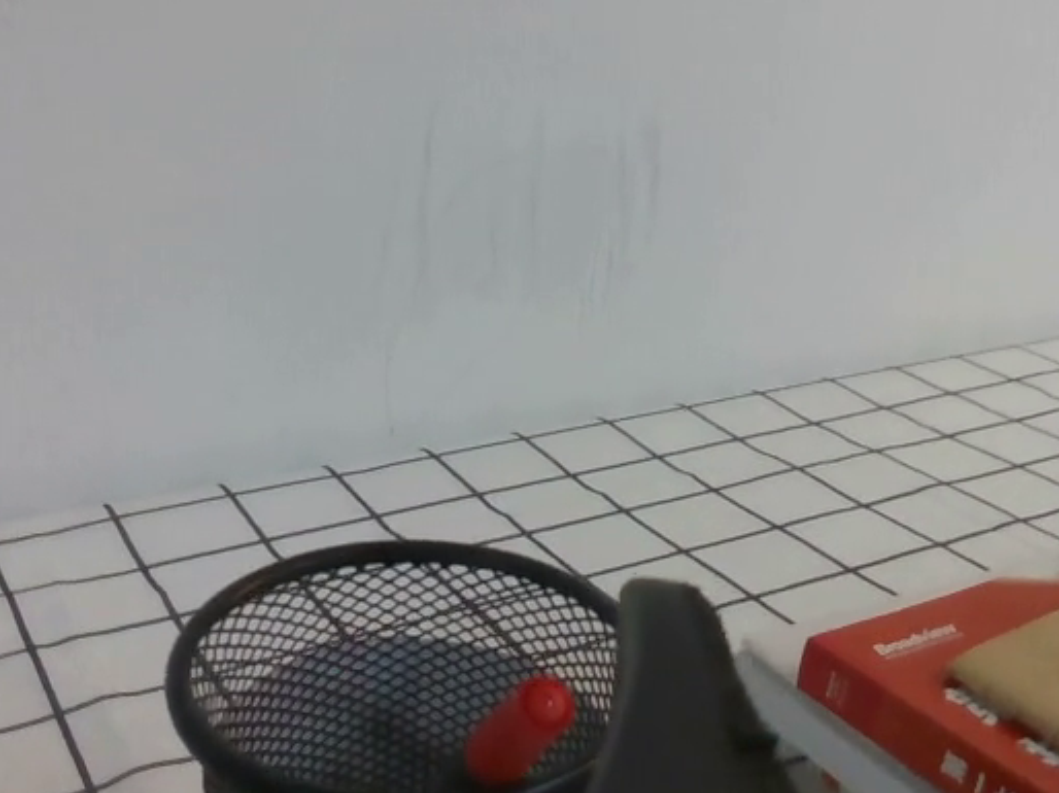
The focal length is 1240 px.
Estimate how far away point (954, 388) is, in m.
0.667
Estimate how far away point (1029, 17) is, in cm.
65.0
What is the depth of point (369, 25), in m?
0.499
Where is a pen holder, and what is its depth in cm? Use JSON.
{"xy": [392, 693], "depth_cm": 28.0}
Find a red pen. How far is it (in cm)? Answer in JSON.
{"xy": [518, 726], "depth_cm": 19.8}
